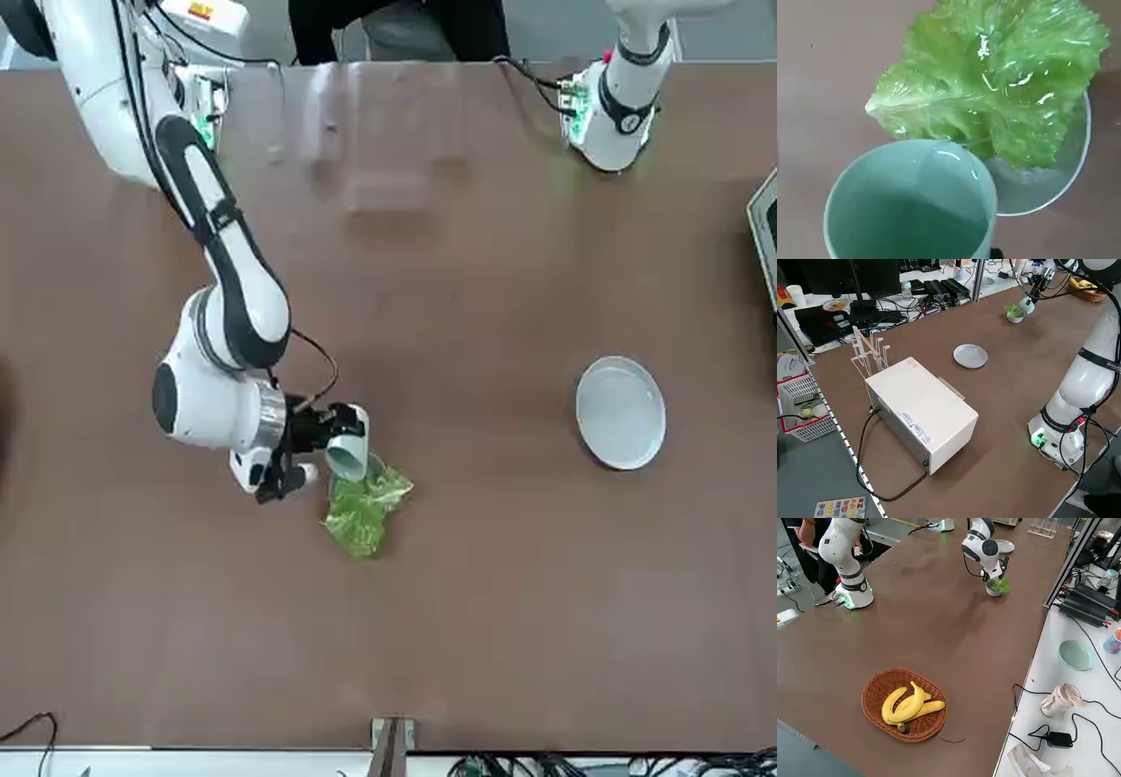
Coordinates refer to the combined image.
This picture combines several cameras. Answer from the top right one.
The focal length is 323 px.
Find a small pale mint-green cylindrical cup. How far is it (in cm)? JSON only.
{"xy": [908, 240], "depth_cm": 17.0}
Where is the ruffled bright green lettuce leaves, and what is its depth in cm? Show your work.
Position in the image: (995, 90)
Edge pixels: (915, 20), (1079, 98)
Size in pixels = sqrt((1079 - 915)**2 + (98 - 20)**2) = 182 px
Real size ~ 10.6 cm
Distance = focal length * real size / size in pixels = 323 * 10.6 / 182 = 18.8 cm
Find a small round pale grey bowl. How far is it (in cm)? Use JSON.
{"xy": [1046, 186], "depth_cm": 19.0}
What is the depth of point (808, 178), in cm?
46.2
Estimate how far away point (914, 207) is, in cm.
16.2
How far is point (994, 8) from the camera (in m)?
0.176
